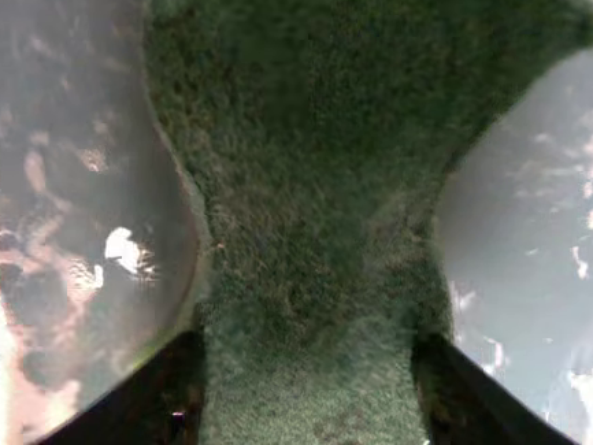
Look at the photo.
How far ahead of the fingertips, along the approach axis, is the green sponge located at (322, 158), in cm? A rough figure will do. 1 cm
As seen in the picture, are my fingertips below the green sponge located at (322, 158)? yes
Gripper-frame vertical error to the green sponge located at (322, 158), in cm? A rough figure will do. 4 cm up
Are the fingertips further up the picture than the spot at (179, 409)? yes
